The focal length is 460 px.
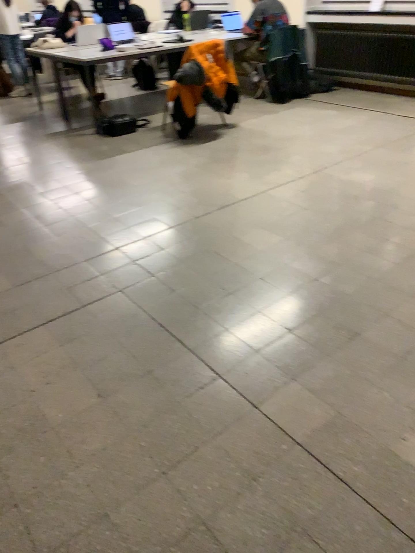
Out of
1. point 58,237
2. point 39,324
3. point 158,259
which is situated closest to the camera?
point 39,324

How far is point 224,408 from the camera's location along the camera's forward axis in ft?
5.41

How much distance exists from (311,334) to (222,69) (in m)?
3.26

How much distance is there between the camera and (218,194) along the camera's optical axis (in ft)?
10.9

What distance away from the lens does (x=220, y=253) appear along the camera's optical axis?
2.60 metres

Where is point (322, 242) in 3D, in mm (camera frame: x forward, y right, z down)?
(2641, 663, -164)

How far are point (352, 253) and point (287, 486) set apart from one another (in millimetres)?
1469

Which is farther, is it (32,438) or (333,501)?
(32,438)

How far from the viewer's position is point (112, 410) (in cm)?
167

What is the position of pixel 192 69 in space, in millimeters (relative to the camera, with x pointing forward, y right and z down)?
(4355, -134, -1908)

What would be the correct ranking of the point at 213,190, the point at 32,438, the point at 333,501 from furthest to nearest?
1. the point at 213,190
2. the point at 32,438
3. the point at 333,501

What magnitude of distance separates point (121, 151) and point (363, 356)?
320 cm

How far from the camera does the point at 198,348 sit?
193cm

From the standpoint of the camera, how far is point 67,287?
2373 mm

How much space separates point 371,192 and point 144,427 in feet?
7.85

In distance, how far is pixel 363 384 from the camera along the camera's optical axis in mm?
1707

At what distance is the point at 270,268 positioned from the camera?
7.99ft

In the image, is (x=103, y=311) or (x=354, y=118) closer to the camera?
(x=103, y=311)

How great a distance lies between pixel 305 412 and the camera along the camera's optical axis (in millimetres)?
1615

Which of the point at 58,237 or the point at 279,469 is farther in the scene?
the point at 58,237

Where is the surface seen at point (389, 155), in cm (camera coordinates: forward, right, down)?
(386, 153, -96)

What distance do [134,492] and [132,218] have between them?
195cm

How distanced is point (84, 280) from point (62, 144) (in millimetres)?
2652
